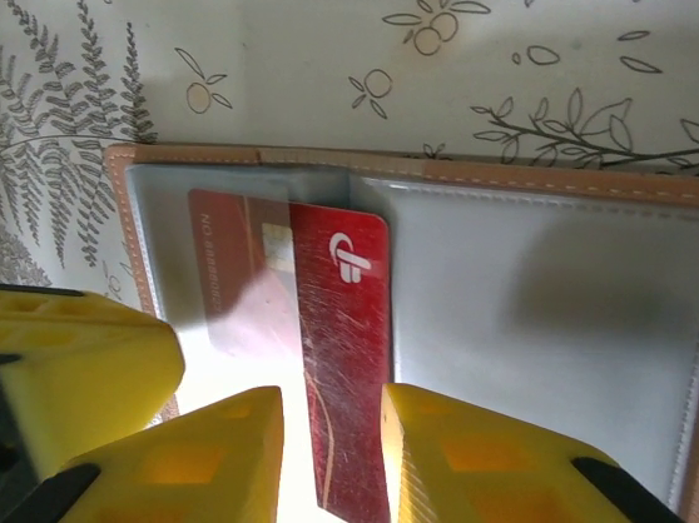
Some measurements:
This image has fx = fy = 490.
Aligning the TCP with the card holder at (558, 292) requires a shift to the right.
